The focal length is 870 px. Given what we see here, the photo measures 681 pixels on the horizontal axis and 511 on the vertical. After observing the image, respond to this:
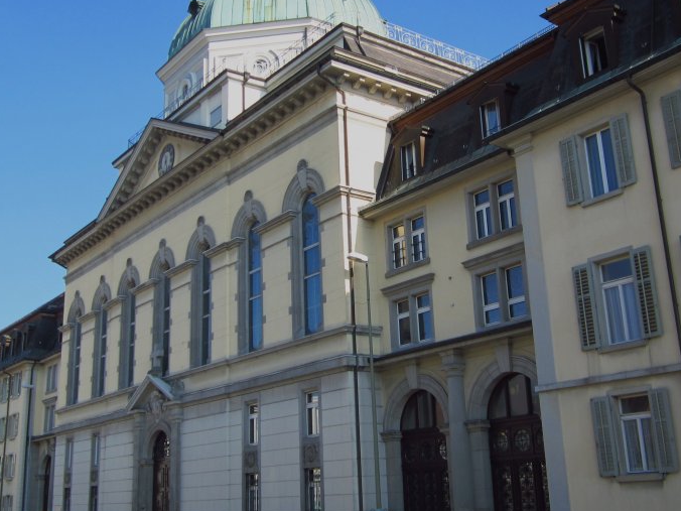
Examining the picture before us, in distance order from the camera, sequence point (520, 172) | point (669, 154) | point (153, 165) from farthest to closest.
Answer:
point (153, 165), point (520, 172), point (669, 154)

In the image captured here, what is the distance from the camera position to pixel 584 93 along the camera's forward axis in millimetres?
19835

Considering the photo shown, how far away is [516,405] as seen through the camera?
2389cm

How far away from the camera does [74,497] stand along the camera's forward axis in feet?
150

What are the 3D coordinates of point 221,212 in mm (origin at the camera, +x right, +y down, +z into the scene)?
(-4851, -1771, 35395)

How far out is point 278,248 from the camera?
31586mm

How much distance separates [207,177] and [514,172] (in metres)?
16.7

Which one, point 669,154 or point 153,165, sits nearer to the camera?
point 669,154

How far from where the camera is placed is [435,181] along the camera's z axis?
85.9 ft

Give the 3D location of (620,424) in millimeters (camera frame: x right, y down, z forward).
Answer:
(5962, 3604, 18517)

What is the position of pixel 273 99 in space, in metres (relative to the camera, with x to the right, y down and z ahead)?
(-2.47, -5.76, 31.87)

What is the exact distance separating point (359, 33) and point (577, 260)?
52.1ft

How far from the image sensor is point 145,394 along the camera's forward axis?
38535 millimetres

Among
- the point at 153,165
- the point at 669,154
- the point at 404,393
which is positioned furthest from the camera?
the point at 153,165

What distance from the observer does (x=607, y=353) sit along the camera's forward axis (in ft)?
62.1

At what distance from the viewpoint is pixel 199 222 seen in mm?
36934

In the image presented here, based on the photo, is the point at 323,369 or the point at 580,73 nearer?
the point at 580,73

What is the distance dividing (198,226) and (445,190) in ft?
46.0

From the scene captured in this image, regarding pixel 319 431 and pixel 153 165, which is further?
pixel 153 165

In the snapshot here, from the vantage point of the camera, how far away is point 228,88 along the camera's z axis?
38.9 meters

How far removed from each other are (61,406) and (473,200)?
32161 millimetres

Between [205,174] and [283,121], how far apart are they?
20.6ft

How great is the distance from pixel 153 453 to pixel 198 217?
10681 millimetres
